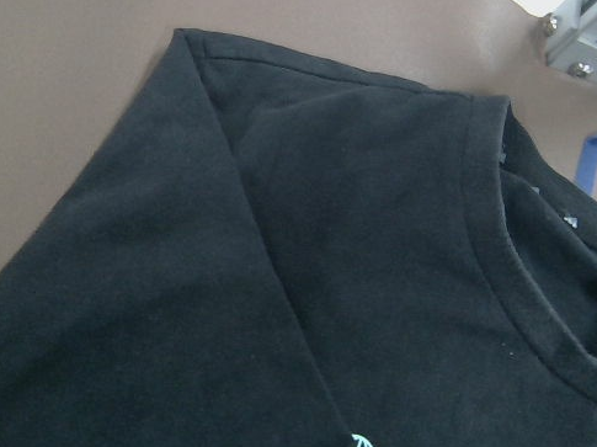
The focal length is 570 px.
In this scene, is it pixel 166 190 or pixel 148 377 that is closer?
pixel 148 377

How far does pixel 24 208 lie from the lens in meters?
0.209

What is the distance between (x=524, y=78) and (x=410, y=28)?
61mm

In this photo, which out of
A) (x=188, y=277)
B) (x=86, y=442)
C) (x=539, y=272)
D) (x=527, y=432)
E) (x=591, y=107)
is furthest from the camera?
(x=591, y=107)

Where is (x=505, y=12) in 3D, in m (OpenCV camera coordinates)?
(0.103, -0.105, 0.290)

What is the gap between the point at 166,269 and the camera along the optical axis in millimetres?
204

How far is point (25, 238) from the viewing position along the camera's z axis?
206mm

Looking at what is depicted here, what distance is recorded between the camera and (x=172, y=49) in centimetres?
23.8

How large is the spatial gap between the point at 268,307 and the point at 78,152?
9.6cm

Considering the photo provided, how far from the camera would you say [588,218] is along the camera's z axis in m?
0.259

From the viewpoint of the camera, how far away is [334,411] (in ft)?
0.677

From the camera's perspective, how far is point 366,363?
0.220 meters

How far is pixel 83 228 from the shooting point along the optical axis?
203 mm

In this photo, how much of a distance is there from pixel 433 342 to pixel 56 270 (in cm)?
14.5

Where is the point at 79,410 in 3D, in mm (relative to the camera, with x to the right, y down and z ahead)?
(-72, 62, 186)

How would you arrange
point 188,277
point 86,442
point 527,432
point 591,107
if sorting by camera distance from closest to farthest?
1. point 86,442
2. point 188,277
3. point 527,432
4. point 591,107

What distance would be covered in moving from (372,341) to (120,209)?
108mm

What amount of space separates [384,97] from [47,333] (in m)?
0.162

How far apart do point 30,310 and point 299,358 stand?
0.095 metres

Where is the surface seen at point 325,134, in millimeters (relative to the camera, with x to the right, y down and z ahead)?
(11, -37, 237)

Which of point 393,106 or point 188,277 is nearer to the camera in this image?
point 188,277

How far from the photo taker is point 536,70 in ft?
0.932

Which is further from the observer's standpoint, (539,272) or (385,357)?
(539,272)
